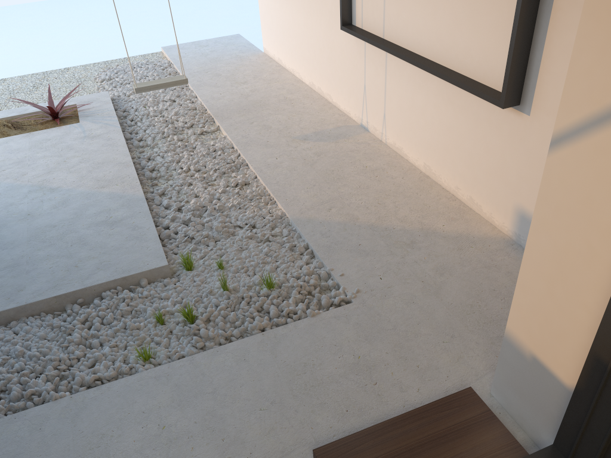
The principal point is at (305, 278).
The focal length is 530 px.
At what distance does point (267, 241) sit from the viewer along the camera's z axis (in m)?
3.34

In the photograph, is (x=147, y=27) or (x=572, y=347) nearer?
(x=572, y=347)

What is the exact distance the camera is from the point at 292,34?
5.42 meters

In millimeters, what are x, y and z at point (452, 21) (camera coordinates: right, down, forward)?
(840, -1468, 3008)

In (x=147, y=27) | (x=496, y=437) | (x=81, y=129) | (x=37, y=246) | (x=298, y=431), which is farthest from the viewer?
(x=147, y=27)

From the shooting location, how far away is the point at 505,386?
6.96 feet

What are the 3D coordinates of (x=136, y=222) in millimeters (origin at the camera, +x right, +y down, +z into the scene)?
(-1091, -362, 3399)

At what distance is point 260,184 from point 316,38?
188 cm

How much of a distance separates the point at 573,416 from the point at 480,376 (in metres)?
0.59

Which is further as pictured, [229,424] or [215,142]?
[215,142]

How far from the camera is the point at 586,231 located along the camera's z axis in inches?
59.4

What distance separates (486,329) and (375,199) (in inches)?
52.8

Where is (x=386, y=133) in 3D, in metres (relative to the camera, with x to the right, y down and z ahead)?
(0.64, -1.14, 4.14)

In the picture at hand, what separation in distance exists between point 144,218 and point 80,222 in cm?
42

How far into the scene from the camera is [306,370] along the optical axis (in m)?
2.41

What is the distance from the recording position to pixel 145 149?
4546 millimetres

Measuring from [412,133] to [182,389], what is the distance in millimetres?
2486

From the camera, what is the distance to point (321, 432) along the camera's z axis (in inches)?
84.3

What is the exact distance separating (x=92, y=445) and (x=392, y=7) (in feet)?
10.5

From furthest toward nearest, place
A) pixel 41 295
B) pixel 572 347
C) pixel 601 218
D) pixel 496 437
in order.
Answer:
pixel 41 295 > pixel 496 437 > pixel 572 347 > pixel 601 218

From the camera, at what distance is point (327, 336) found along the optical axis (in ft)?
8.42

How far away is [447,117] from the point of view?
11.0 ft
